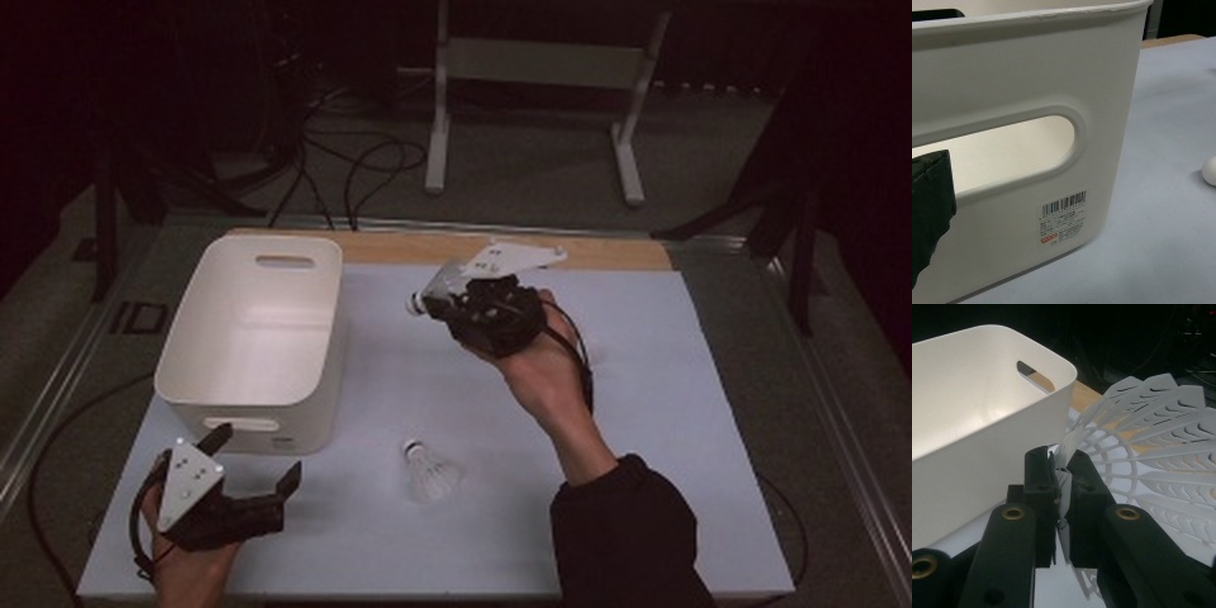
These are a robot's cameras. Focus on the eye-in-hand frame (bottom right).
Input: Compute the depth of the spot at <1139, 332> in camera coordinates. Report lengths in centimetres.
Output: 138.0 cm.
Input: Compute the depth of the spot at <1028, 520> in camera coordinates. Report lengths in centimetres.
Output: 7.1 cm.
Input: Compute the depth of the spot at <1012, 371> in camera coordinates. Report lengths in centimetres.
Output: 40.0 cm.
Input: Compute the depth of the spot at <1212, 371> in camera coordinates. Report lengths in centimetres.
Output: 185.8 cm.
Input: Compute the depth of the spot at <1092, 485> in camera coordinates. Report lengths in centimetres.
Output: 8.5 cm.
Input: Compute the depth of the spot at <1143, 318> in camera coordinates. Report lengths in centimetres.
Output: 132.3 cm.
